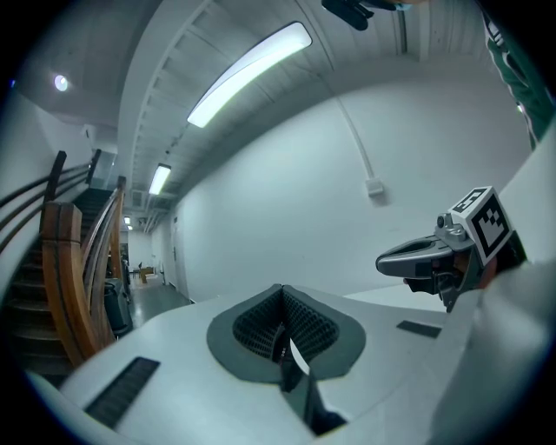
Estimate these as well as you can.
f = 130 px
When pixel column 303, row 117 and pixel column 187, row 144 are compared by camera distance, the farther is pixel column 187, row 144.
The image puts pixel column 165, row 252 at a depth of 3.35 m.
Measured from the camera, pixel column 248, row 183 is 1.27 m away.
